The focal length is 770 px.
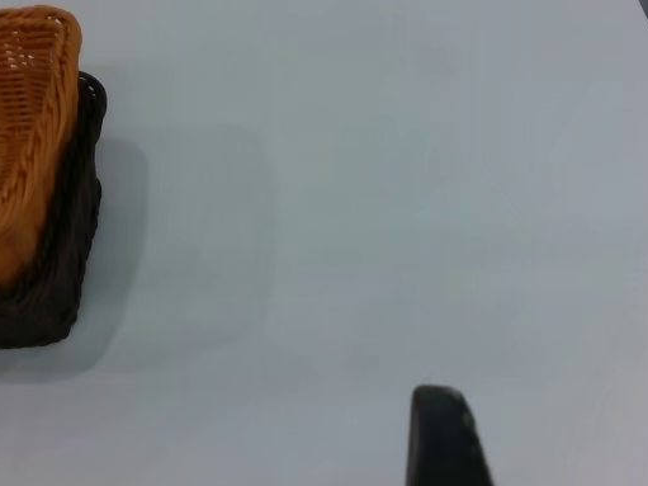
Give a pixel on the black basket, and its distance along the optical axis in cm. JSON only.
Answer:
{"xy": [57, 273], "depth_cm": 47.5}

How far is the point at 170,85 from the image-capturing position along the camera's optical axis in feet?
2.130

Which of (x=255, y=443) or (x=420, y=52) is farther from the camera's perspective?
(x=420, y=52)

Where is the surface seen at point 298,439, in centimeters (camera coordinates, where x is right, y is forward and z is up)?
(-1.6, 48.4, -12.3)

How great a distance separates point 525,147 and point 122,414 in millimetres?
354

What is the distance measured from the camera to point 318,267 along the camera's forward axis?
54.9 cm

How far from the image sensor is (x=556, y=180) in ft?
1.908

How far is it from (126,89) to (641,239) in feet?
1.379

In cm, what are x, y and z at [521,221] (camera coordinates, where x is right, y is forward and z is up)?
(14.2, 56.4, 1.6)

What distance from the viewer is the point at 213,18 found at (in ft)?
2.269

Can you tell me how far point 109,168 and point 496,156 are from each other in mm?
301

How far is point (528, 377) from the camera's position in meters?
0.501

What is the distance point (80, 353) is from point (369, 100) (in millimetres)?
300

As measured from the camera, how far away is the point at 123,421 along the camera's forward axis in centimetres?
49.4

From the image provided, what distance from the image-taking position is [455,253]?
1.810 ft

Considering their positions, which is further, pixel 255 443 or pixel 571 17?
pixel 571 17

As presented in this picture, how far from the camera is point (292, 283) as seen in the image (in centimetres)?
54.3
